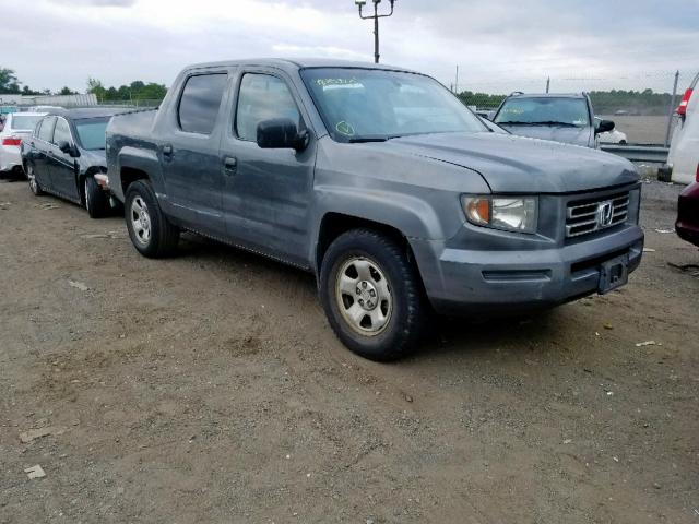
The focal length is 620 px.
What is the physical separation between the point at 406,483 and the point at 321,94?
2.63 metres

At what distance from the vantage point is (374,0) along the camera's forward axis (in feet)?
61.4

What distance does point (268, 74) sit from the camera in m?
4.59

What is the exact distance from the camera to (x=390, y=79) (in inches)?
186

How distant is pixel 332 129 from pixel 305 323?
4.76ft

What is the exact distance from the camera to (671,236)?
287 inches

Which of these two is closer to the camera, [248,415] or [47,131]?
[248,415]

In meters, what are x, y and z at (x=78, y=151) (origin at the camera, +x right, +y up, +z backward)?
(-3.91, 1.60, -8.93)

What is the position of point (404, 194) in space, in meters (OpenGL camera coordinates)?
(0.31, 0.38, -3.49)

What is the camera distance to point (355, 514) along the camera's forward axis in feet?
8.30

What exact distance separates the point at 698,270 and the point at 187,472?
5.15 meters

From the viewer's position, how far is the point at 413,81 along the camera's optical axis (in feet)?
16.1

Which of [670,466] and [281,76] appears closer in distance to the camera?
[670,466]

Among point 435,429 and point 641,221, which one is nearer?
point 435,429

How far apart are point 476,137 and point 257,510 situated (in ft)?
9.26

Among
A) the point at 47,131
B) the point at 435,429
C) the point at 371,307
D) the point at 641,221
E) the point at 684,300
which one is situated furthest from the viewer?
the point at 47,131

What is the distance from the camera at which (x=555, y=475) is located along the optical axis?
278 cm

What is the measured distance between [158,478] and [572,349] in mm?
2687

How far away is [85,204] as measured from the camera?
919cm

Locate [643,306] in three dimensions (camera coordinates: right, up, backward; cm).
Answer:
(232, -35, -489)

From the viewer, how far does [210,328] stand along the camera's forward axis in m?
4.55

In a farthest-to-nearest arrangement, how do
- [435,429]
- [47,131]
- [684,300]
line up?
1. [47,131]
2. [684,300]
3. [435,429]

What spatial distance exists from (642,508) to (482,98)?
18727 millimetres
